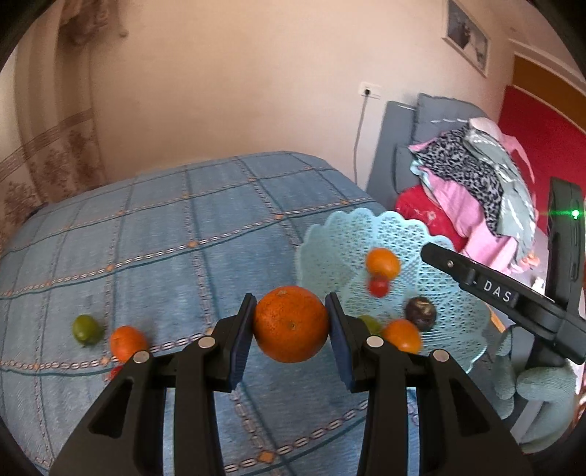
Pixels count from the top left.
Need depth of point (206, 84) from the camera. Answer in inches. Format: JSON Answer: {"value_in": 31.6}
Find the depth of point (412, 304). Answer in inches. Format: JSON Answer: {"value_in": 7.9}
Please report the distance between the lens and point (253, 93). Answer in inches. Format: JSON Answer: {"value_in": 36.3}
